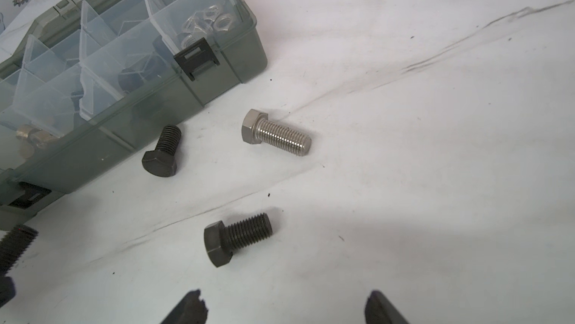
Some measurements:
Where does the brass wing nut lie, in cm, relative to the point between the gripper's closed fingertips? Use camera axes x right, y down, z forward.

[-24.1, -7.2, 15.3]

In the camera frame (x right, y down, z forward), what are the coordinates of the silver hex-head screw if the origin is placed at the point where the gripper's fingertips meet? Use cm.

[-0.3, -6.8, 8.9]

